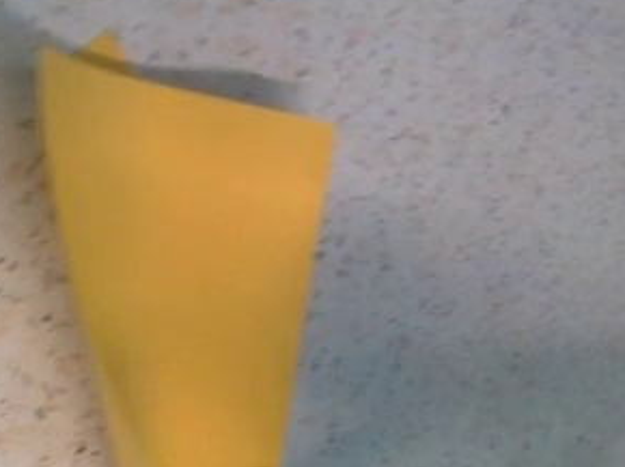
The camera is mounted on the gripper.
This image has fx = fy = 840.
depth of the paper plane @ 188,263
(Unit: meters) ~0.212 m
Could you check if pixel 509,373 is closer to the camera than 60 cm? Yes
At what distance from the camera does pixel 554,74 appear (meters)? ~0.349 m
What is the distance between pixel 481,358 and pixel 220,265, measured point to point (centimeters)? ~14.8 cm
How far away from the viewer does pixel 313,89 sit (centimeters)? ~25.2 cm
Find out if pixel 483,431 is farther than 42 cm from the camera No
